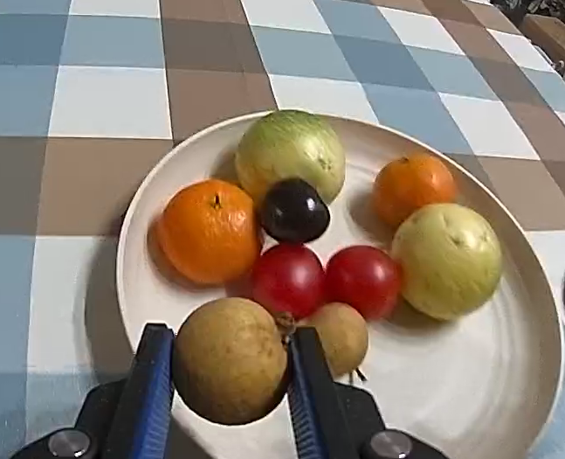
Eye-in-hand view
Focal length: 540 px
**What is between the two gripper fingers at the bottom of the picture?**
A round tan fruit

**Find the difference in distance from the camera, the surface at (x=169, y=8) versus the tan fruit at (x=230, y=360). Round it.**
About 10 inches

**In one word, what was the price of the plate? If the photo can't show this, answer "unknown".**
Unknown

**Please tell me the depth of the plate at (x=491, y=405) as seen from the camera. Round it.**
About 8 inches

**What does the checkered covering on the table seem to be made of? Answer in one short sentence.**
It seems to be made of fabric.

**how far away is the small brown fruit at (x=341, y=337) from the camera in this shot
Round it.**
About 8 inches

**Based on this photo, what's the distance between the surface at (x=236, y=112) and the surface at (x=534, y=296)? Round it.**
About 8 inches

